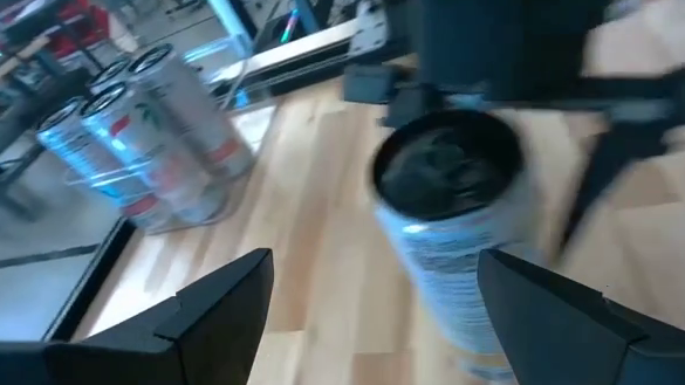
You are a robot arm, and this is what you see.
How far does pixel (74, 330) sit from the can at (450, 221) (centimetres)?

44.6 cm

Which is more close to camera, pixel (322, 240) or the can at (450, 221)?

The can at (450, 221)

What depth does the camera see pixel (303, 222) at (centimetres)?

37.4 cm

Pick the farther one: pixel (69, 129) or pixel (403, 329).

Pixel (69, 129)

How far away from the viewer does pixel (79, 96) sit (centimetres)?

39.4 cm

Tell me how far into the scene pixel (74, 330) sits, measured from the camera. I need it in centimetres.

40.2 cm

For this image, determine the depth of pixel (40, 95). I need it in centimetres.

301.8 cm

